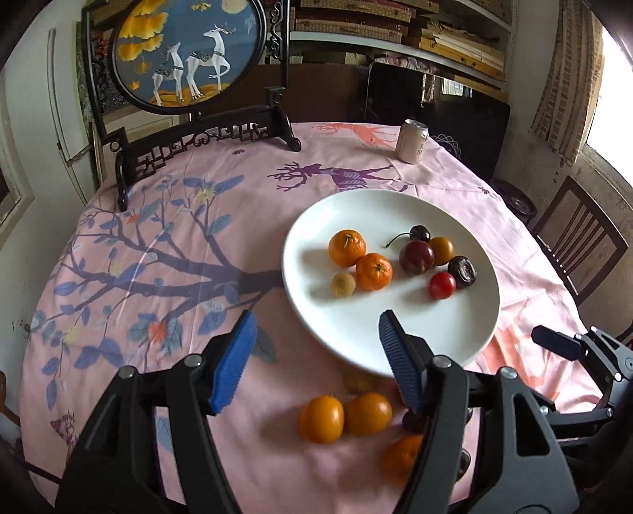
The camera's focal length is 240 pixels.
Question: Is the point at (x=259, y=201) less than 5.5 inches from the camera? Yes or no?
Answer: No.

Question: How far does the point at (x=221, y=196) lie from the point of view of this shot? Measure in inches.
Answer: The depth is 13.7 inches.

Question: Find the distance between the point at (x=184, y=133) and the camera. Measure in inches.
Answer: I'd say 15.0 inches.

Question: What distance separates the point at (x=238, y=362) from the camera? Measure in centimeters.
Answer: 8.9 centimeters from the camera.

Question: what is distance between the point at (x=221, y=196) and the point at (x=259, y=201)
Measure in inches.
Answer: Just about 2.6 inches.

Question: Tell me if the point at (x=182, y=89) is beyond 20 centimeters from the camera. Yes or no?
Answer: Yes.

